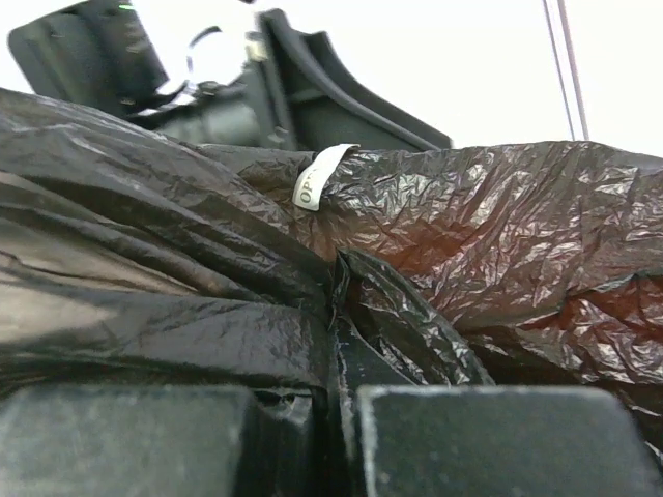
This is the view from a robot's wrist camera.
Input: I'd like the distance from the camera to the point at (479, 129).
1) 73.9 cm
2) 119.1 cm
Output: 1
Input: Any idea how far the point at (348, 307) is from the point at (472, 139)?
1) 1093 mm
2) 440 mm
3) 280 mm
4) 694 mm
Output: 4
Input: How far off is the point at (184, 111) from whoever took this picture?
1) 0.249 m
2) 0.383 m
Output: 1
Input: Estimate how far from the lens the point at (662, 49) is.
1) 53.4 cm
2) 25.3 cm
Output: 1
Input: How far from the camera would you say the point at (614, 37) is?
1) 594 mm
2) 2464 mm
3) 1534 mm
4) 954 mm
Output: 1
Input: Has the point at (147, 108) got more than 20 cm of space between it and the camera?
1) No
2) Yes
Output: 2
